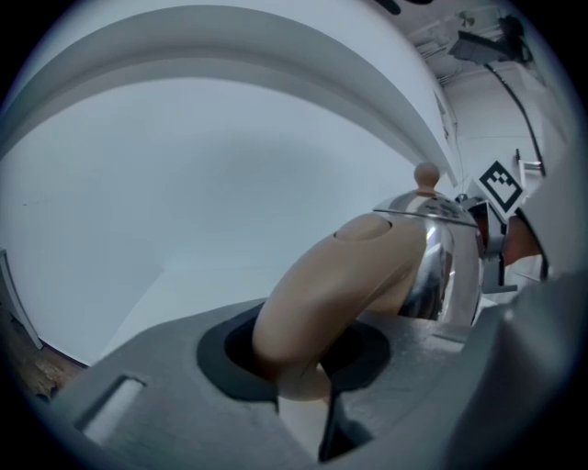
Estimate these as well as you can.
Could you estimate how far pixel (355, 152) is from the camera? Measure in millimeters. 457 mm
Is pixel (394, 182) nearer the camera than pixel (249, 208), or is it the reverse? pixel (249, 208)
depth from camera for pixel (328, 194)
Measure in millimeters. 437 mm
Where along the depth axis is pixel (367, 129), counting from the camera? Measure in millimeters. 467 mm
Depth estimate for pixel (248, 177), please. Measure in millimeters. 333 mm
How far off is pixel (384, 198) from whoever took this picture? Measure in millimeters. 563 mm
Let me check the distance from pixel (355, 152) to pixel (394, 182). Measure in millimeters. 306 mm
